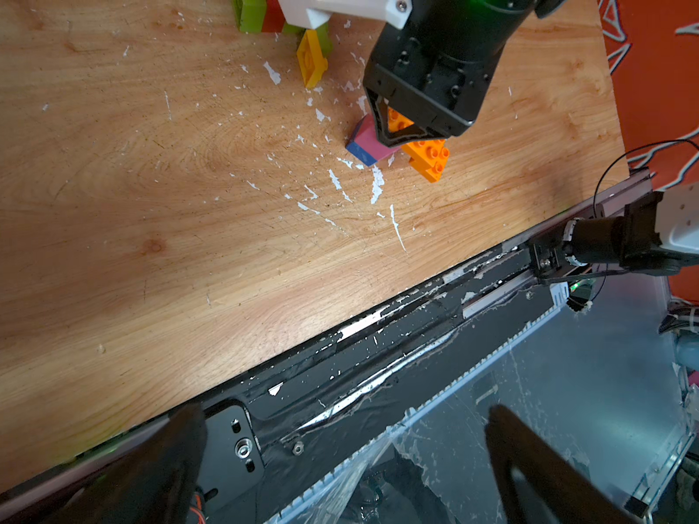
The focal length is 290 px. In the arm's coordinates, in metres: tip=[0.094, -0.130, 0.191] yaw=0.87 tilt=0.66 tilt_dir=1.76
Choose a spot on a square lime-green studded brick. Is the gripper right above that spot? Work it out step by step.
Square lime-green studded brick: at (247, 26)
Spot straight below the gripper: (252, 322)
Offset right in the image ≈ -0.007 m
Offset up in the image ≈ 0.238 m
Image right, in the arm's axes = (cos(yaw), sin(yaw)) = (cos(0.87), sin(0.87)) = (0.645, 0.764)
Image up, in the arm's axes = (-sin(yaw), cos(yaw)) = (-0.764, 0.645)
Move = offset right × image right + offset up × image up = -0.007 × (0.645, 0.764) + 0.238 × (-0.764, 0.645) = (-0.186, 0.148) m
Target = tip + move = (0.094, -0.130) + (-0.186, 0.148) = (-0.092, 0.018) m
Distance to move = √((-0.186)² + 0.148²) = 0.238 m
Lined up (within 0.02 m)? 0.238 ≥ 0.02, so no
